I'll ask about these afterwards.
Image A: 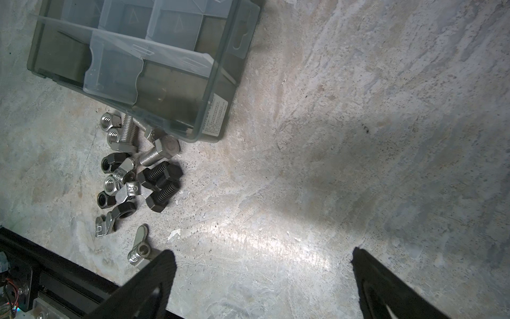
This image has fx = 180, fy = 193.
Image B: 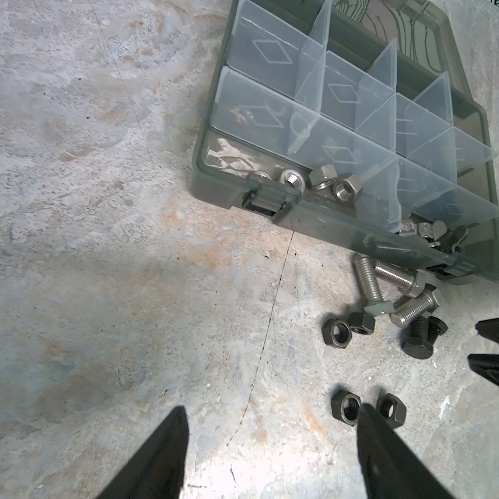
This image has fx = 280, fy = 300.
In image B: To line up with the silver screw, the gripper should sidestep right.
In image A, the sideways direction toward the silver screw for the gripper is left.
